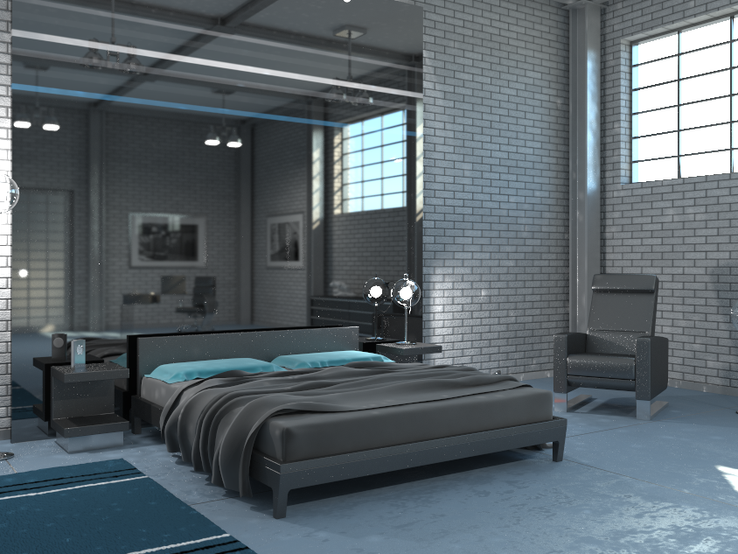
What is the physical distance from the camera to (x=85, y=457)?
4.77m

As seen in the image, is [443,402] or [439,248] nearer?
[443,402]

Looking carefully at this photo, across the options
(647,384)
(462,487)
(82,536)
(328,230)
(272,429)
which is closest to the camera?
(82,536)

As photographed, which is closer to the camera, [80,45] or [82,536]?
[82,536]

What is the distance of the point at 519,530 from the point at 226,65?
13.4 feet

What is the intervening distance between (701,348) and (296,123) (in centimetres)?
426

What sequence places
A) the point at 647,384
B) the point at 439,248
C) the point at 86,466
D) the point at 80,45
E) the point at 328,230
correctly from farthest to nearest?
1. the point at 439,248
2. the point at 328,230
3. the point at 647,384
4. the point at 80,45
5. the point at 86,466

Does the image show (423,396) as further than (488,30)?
No

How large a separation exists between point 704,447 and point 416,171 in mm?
3311

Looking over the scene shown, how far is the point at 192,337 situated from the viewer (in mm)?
5650

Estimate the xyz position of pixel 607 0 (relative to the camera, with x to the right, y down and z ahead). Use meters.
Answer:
(2.44, -2.83, 7.87)

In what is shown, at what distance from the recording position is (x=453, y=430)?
4196 mm

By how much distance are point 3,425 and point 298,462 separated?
2666mm

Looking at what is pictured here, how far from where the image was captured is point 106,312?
5447 millimetres

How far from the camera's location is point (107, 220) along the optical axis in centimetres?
544

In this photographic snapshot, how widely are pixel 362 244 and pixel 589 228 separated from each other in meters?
2.70

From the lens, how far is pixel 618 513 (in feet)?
12.1

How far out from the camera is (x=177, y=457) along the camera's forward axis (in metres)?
4.76

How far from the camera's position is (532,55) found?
7938mm

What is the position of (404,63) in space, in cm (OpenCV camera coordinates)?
(31, -189, 685)

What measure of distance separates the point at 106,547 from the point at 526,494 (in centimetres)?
204

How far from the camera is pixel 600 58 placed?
8.16 metres

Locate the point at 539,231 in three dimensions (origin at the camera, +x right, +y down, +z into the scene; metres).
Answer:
(1.76, -0.47, 8.01)
